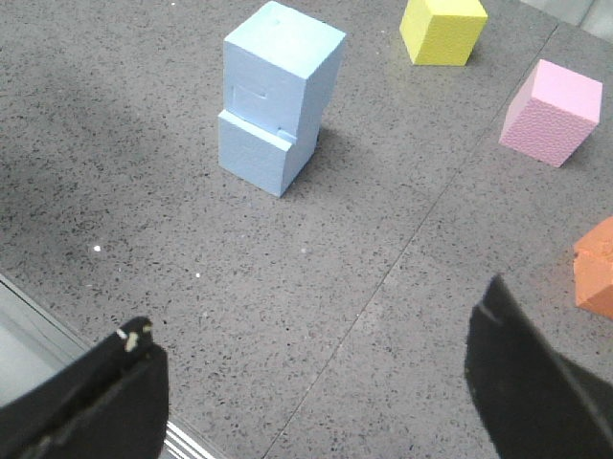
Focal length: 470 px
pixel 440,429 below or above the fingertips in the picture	Below.
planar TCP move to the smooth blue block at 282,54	0.018 m to the left, then 0.063 m up.
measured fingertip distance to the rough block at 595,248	0.335 m.
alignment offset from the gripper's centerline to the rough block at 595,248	0.220 m to the right, then 0.079 m down.
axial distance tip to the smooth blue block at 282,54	0.222 m.
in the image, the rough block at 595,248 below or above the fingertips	Above.
